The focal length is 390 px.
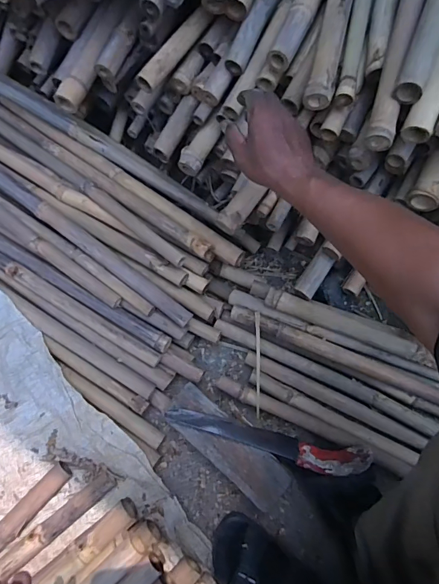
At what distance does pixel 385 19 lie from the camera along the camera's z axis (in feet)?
1.752

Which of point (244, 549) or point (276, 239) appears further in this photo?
point (276, 239)

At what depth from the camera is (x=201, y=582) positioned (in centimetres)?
62.0

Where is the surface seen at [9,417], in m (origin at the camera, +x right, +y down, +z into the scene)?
(-0.384, 0.230, 0.716)

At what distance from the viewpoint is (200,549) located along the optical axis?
65.8cm

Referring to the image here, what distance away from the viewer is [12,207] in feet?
2.396

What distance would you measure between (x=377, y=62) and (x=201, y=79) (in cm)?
28.2

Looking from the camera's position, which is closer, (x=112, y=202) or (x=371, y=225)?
(x=371, y=225)

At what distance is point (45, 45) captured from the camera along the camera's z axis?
0.714m

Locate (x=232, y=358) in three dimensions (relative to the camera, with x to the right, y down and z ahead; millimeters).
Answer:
(26, 131, 769)

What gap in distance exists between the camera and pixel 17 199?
28.13 inches

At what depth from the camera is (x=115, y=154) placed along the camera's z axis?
751 millimetres

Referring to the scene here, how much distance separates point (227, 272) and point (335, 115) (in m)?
0.339

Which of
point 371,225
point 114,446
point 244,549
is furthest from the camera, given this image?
point 114,446

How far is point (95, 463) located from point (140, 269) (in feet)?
1.192

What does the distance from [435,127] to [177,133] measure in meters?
0.393

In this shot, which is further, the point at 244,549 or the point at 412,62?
the point at 244,549

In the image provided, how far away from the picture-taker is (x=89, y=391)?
2.344 ft

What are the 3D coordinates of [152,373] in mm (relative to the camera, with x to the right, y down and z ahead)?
(-122, 149, 711)

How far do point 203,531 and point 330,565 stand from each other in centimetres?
21.7

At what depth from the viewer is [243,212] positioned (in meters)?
0.639

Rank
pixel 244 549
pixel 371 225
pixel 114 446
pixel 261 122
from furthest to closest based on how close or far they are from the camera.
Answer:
pixel 114 446
pixel 244 549
pixel 261 122
pixel 371 225

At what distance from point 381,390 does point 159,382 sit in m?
0.398
